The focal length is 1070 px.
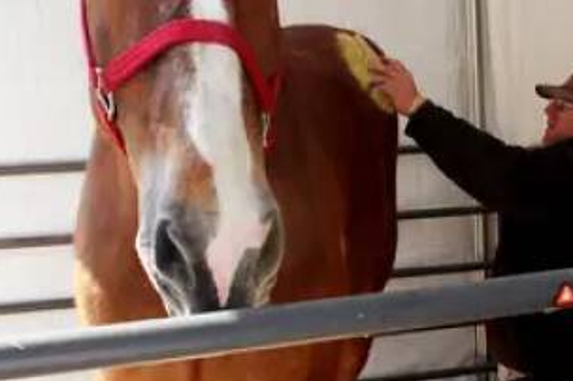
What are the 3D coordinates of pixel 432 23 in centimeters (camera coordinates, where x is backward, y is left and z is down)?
(-425, -59, -67)

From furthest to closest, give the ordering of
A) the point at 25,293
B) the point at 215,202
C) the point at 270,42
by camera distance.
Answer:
the point at 25,293
the point at 270,42
the point at 215,202

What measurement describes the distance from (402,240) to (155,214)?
2.96 metres

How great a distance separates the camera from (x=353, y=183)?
286 centimetres

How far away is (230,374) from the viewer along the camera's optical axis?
1881mm

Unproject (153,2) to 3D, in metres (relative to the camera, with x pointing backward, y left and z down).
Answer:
(-1.48, 0.18, -0.25)

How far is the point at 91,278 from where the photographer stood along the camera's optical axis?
6.42ft

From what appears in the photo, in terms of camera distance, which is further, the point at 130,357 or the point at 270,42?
the point at 270,42

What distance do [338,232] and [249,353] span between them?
1.35 feet

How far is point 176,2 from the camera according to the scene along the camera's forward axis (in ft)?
4.75

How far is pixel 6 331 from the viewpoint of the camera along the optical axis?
12.8 ft

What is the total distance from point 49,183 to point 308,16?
3.75ft

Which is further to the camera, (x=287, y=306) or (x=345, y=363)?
(x=345, y=363)

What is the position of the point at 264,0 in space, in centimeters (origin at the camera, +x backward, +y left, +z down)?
(-160, 3, -28)

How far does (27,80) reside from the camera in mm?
3836

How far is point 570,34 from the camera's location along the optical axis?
3.72 metres

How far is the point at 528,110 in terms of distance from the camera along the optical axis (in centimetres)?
404

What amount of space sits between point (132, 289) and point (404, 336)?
98.4 inches

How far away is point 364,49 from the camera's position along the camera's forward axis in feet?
8.43

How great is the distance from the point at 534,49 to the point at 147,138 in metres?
2.78

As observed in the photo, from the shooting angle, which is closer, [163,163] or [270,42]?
[163,163]

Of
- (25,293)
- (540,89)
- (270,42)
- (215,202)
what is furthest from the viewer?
(25,293)

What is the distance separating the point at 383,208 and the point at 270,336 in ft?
6.92
